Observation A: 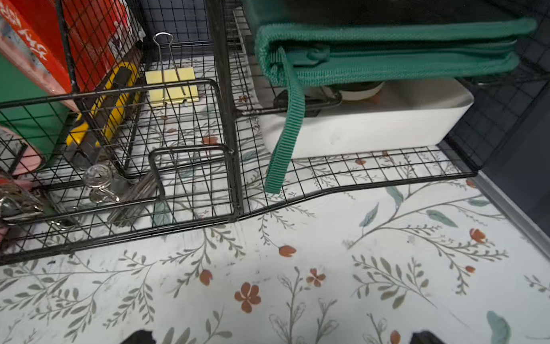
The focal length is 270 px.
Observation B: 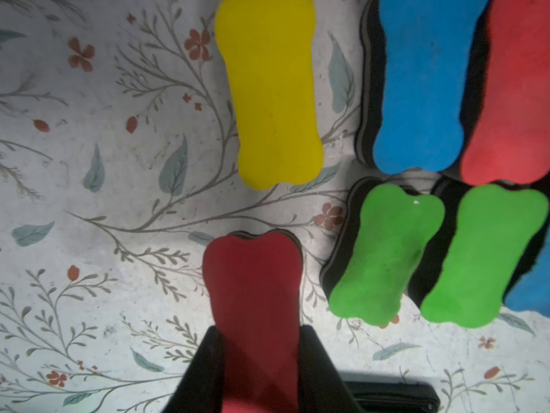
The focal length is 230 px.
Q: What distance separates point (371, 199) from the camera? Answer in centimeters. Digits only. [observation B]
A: 11.0
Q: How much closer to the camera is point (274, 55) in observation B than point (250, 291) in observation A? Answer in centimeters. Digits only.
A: 8.9
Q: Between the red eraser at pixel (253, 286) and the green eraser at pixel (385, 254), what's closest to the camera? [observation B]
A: red eraser
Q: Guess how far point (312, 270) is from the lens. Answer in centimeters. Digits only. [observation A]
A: 18.8
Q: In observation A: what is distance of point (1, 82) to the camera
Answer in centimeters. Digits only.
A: 22.3
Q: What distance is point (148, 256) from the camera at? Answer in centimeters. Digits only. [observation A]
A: 19.4
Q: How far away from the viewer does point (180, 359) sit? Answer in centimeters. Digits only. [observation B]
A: 16.0
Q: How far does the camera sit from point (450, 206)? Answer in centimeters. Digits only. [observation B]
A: 11.8
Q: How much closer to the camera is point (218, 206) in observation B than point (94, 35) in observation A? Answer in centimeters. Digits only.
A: 15.9
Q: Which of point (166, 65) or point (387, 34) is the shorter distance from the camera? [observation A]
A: point (387, 34)
